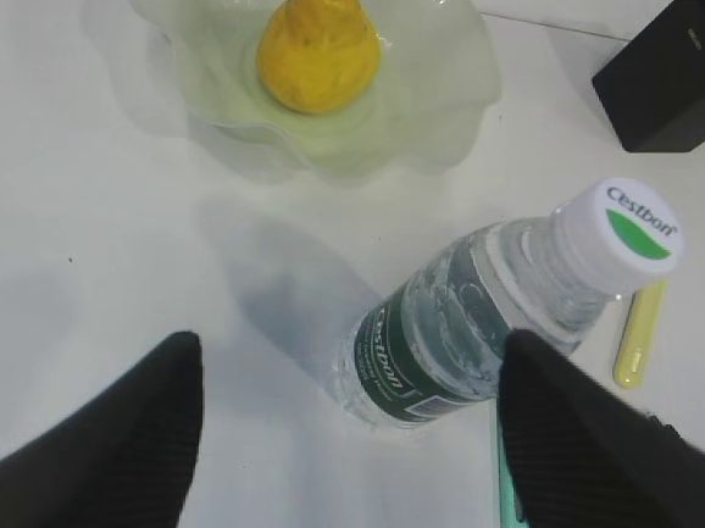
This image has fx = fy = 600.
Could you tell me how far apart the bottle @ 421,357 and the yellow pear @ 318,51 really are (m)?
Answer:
0.181 m
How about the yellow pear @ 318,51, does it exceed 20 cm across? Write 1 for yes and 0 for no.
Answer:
0
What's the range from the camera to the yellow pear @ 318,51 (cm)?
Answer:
33.1 cm
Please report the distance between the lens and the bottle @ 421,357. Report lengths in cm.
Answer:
23.2 cm
